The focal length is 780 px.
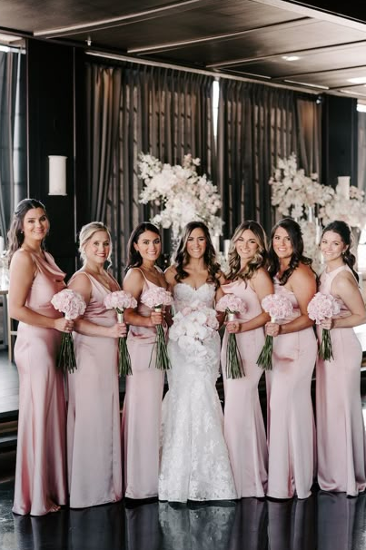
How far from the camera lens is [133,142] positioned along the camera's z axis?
31.2 ft

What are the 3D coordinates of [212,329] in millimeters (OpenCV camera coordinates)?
(187, 337, 4845)

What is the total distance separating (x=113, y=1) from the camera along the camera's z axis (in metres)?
6.26

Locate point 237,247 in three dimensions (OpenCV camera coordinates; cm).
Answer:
(35, -18, 502)

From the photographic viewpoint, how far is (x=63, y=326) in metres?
4.51

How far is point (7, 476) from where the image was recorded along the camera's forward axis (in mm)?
5433

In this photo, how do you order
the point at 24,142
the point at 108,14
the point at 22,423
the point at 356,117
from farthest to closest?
the point at 356,117
the point at 24,142
the point at 108,14
the point at 22,423

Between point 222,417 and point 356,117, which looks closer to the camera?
point 222,417

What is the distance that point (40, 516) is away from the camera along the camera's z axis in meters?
4.54

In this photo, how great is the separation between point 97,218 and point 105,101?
4.53 feet

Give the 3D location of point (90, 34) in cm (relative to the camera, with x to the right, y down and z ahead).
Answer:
(-93, -241, 776)

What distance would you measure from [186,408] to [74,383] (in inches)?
28.0

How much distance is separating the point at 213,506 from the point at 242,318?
3.83ft

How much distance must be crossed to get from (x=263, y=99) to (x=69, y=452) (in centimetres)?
762

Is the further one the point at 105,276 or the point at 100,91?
the point at 100,91

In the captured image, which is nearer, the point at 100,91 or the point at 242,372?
the point at 242,372

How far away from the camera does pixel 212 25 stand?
708cm

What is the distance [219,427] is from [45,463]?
1073 mm

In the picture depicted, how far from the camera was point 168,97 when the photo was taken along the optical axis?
986cm

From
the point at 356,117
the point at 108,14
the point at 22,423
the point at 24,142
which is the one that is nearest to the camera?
the point at 22,423

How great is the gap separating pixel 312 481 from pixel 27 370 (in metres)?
2.00

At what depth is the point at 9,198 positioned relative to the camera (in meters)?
9.31

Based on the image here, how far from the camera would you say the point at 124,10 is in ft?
21.5
